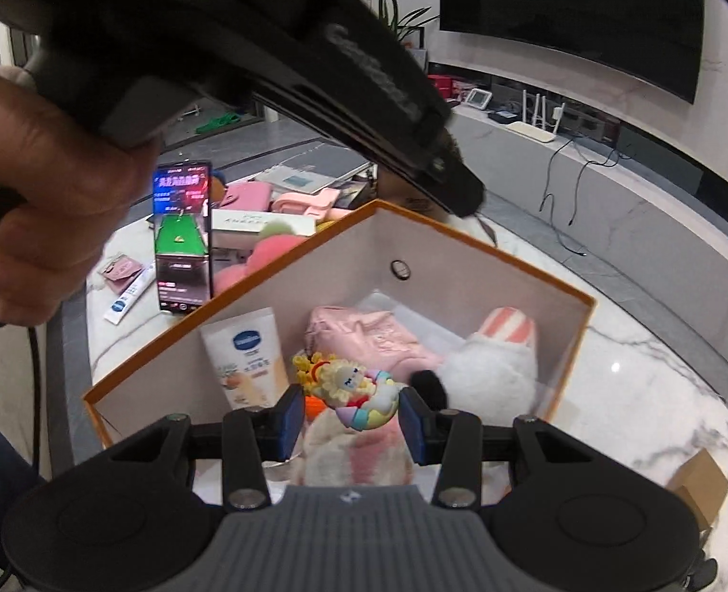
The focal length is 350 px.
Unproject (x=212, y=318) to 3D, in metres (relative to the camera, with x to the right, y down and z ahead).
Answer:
(-0.105, 0.015, 0.233)

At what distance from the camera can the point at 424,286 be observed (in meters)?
0.346

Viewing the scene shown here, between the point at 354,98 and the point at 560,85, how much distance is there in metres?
1.614

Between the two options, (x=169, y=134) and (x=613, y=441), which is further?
(x=169, y=134)

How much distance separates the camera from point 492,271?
0.921ft

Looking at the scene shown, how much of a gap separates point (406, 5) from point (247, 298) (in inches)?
80.48

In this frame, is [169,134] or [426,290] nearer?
[426,290]

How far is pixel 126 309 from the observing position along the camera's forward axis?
1.238 ft

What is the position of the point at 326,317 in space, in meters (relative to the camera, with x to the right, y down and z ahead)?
(-0.031, 0.018, 0.296)

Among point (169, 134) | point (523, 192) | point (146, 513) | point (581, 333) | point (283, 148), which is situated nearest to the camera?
point (146, 513)

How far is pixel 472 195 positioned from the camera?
10.9 centimetres

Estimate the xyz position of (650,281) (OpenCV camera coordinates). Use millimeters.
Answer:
(1024, -62, 978)

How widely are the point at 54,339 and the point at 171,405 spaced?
1153 mm

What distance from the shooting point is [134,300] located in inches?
15.33

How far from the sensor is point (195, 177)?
30.9 centimetres

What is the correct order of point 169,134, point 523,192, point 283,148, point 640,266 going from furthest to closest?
point 169,134
point 283,148
point 523,192
point 640,266

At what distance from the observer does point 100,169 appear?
0.061 meters

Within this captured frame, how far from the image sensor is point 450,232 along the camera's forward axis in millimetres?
290

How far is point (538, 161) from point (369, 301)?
116.4cm

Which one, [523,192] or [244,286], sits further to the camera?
[523,192]

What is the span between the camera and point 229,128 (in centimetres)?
233.7

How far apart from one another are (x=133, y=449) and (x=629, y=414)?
392 mm

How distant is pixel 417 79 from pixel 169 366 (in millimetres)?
228
